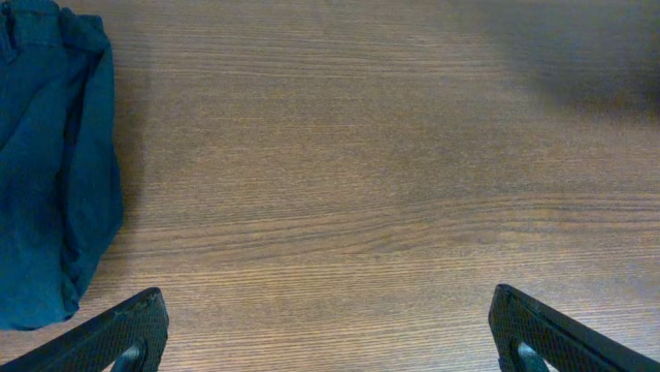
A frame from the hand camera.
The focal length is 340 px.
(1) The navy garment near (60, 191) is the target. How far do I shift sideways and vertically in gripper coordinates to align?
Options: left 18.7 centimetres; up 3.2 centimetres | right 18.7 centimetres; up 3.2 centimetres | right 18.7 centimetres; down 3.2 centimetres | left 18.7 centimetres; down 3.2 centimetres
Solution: left 18.7 centimetres; down 3.2 centimetres
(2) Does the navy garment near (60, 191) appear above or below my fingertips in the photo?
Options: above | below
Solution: above
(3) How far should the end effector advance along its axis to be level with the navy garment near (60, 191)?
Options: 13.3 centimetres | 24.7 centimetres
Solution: 13.3 centimetres
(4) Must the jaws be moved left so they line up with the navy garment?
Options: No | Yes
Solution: Yes
